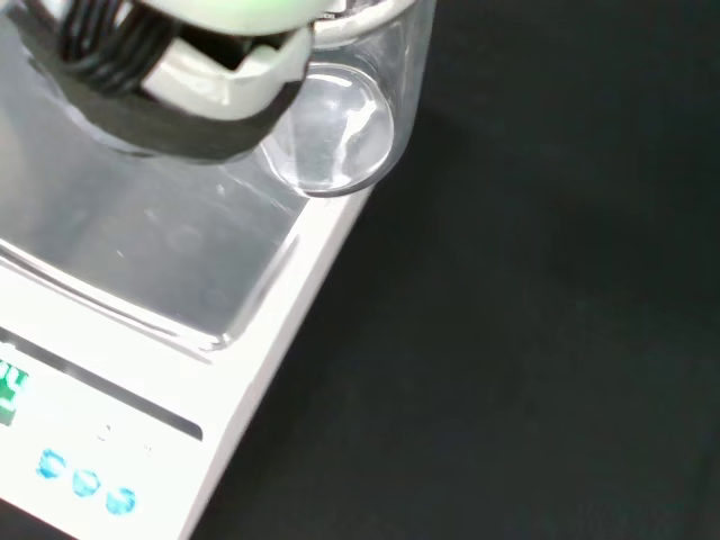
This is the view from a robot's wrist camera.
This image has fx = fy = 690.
depth from camera for the pan near (145, 241)
28.6 cm
Depth of the surface at (622, 356) from the viewer?
36.5 cm
From the camera, how far is the surface at (623, 278)?
38.1 cm
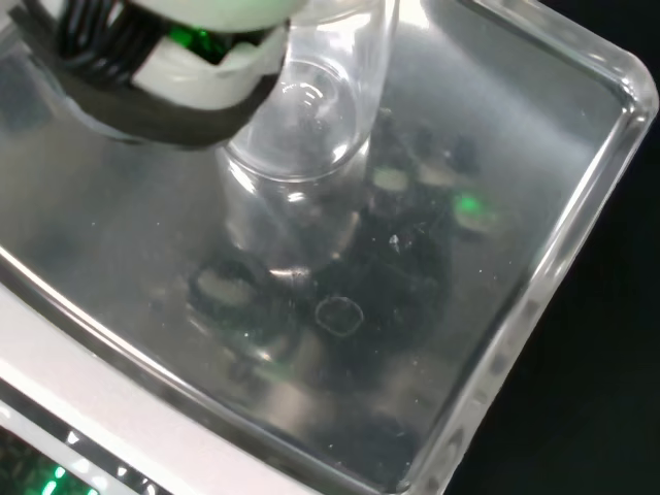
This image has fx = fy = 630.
depth from camera for the surface at (637, 200)
25.7 cm
Depth of the white electronic balance near (495, 258) from the viewer?
18.1 cm
From the camera, how far is the surface at (45, 169)?
18.2 cm
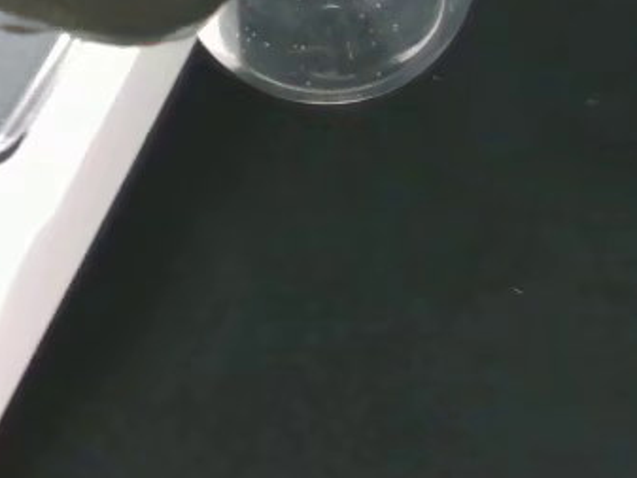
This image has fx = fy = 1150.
depth from camera for the surface at (479, 342)
35.9 cm
Depth of the surface at (420, 350) from the viewer?
35.7 cm
From the camera, how far is the surface at (378, 341)?
35.7 cm
